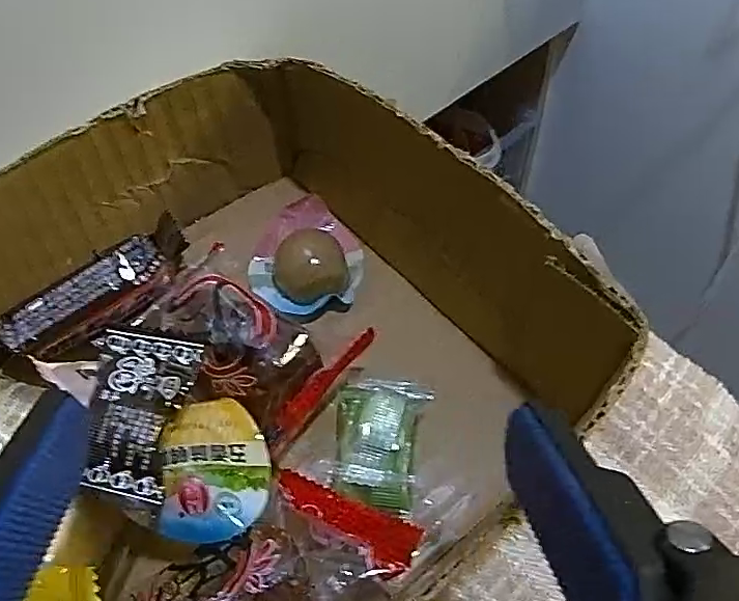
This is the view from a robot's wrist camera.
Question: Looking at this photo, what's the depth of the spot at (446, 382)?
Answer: 207 millimeters

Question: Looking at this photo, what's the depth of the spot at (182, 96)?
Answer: 211 millimeters

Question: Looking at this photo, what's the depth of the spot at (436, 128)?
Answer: 639 millimeters

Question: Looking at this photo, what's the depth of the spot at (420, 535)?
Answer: 139 millimeters

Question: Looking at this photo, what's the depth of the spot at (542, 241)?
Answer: 168 millimeters

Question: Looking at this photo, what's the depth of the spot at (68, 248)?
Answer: 211 millimeters

